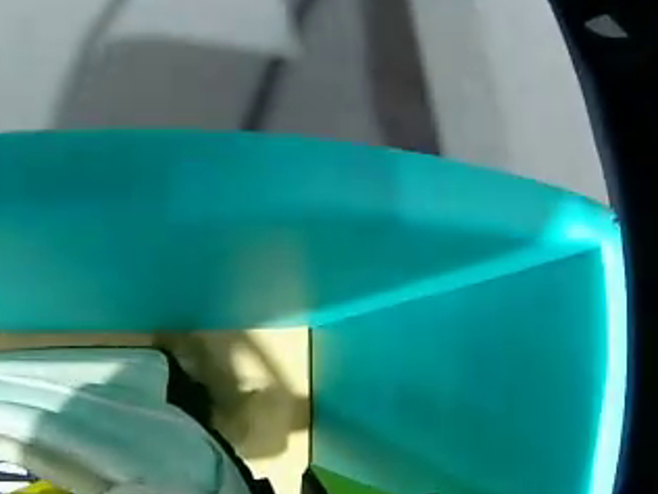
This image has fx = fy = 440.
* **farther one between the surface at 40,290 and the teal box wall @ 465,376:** the teal box wall @ 465,376
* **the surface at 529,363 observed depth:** 7.9 centimetres
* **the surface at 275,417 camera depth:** 17.1 centimetres
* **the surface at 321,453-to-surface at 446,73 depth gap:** 8.9 centimetres
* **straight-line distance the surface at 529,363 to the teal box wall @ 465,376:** 2.1 centimetres
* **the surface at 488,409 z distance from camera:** 8.8 centimetres
